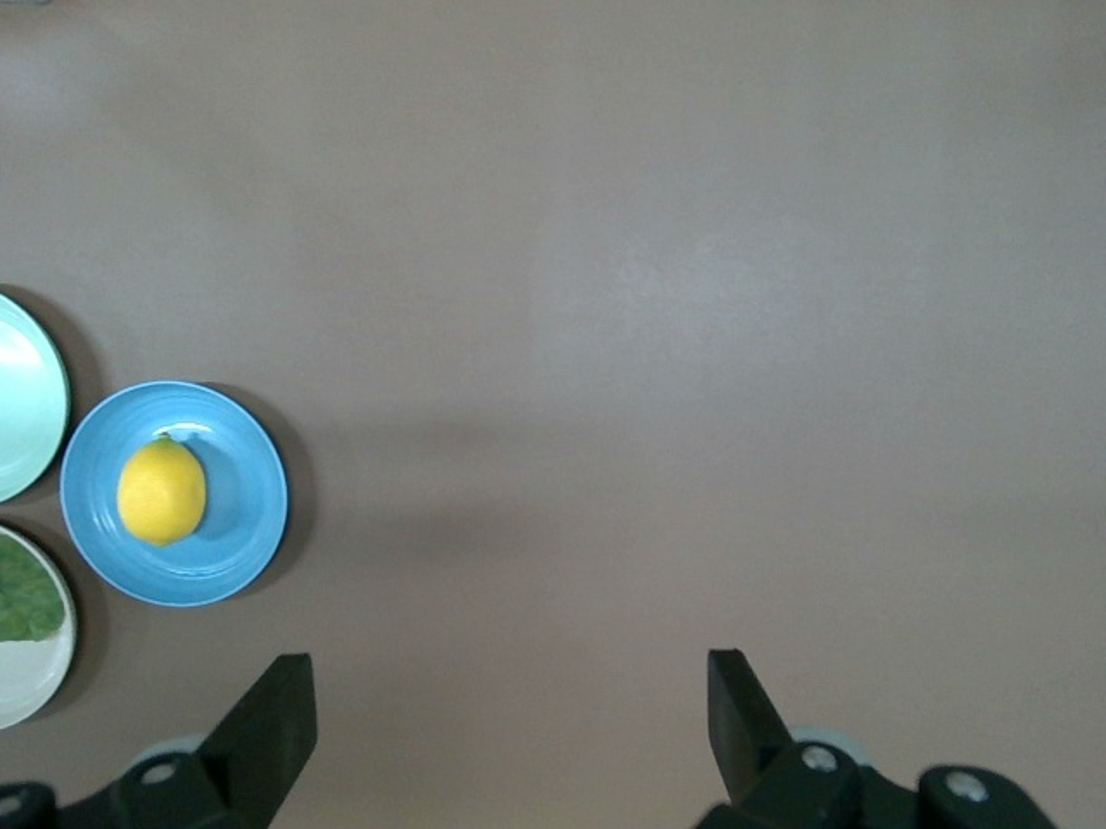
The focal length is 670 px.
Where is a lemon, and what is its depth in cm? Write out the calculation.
Position in the image: (163, 487)
Opposite edges: (161, 436), (161, 544)
Span in pixels = 544 - 436 = 108 px
True span ≈ 9.0 cm
Distance = focal length * true span / span in pixels = 670 * 9.0 / 108 = 55.8 cm
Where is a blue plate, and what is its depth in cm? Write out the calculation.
Position in the image: (209, 565)
Opposite edges: (61, 493), (287, 493)
Span in pixels = 287 - 61 = 226 px
True span ≈ 19.5 cm
Distance = focal length * true span / span in pixels = 670 * 19.5 / 226 = 57.8 cm
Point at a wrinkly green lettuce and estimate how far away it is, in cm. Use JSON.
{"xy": [31, 612], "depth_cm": 59.9}
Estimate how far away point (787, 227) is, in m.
0.551
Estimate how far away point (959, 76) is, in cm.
53.4
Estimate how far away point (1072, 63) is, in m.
0.530
